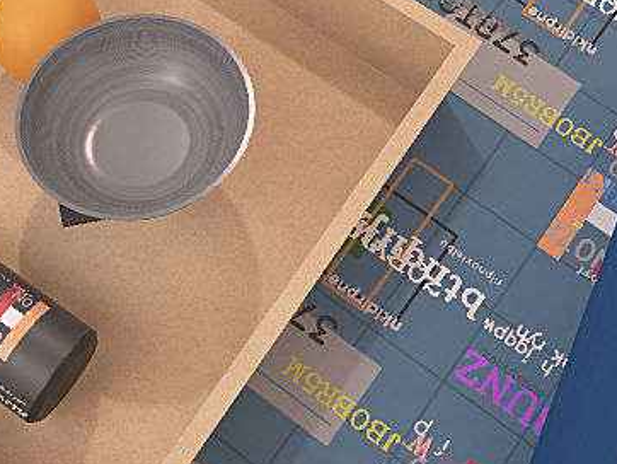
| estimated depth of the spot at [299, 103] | 652 millimetres |
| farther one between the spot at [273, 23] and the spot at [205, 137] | The spot at [273, 23] |
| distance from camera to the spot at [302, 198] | 630 millimetres |
